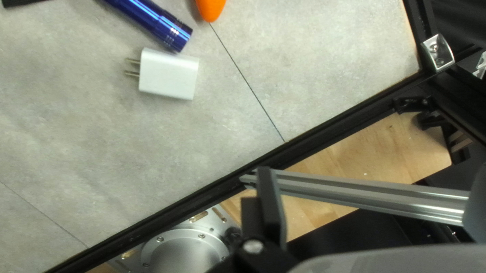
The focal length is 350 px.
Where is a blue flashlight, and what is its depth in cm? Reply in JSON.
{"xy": [159, 26], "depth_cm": 30.6}
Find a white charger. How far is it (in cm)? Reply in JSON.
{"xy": [166, 75], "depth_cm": 32.5}
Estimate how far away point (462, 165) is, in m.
0.460
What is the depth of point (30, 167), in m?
0.399
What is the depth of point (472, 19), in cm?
34.9
